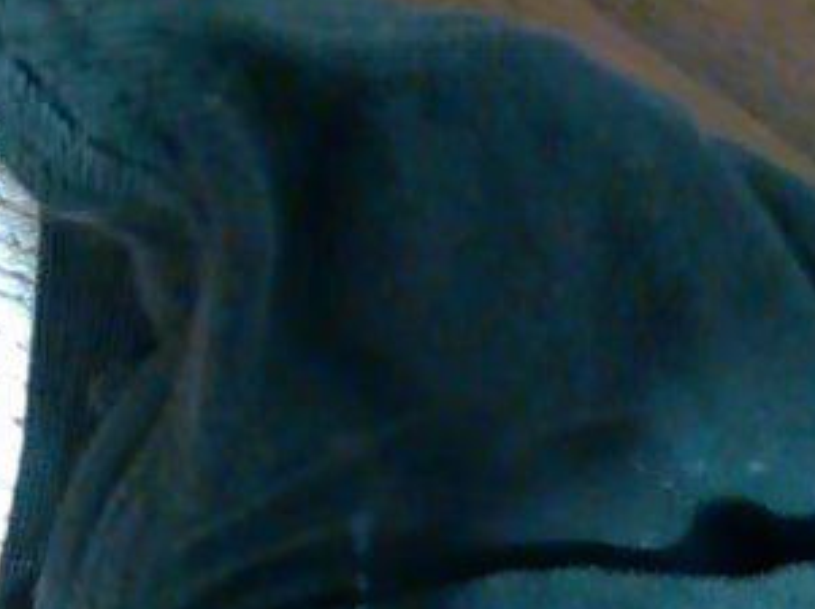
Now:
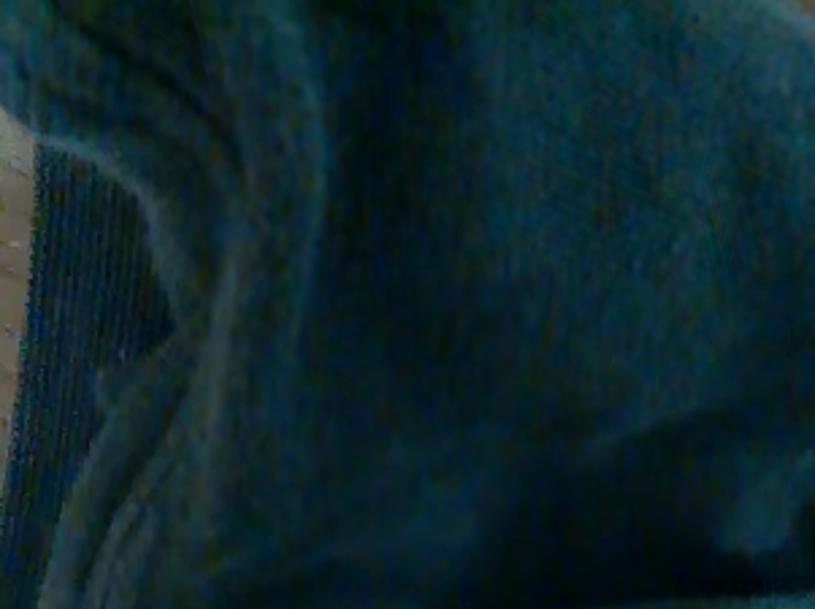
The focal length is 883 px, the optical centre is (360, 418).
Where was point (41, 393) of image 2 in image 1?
[46, 399]
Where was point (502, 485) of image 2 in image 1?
[438, 481]
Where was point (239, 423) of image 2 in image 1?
[213, 428]
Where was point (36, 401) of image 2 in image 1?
[42, 406]
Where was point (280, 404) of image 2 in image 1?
[247, 412]
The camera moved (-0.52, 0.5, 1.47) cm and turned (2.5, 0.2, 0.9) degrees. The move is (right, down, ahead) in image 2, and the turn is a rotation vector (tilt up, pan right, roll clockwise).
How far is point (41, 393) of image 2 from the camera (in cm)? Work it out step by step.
Same point in image 1: (46, 399)
Lens distortion: small
Without the rotation = (46, 399) rotated by (-2.5, -0.2, -0.9) degrees = (43, 442)
Disparity in y = 442 - 393 = 49 px
Pixels from centre = 442 - 418 = 24 px
Depth = (focal length × move down - pixels from centre × move ahead) / disparity = (883 × 0.5 - 24 × 1.47) / 49 = (441.5 - 35.28) / 49 = 406.22 / 49 = 8.3 cm
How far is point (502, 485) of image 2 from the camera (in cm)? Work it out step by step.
Same point in image 1: (438, 481)
Lens distortion: small
Without the rotation = (438, 481) rotated by (-2.5, -0.2, -0.9) degrees = (436, 519)
Disparity in x = 436 - 502 = -66 px
Pixels from centre = 436 - 360 = 76 px
Depth = (focal length × move right - pixels from centre × move ahead) / disparity = (883 × (-0.52) - 76 × 1.47) / (-66) = (-459.16 - 111.72) / (-66) = -570.88 / (-66) = 8.6 cm
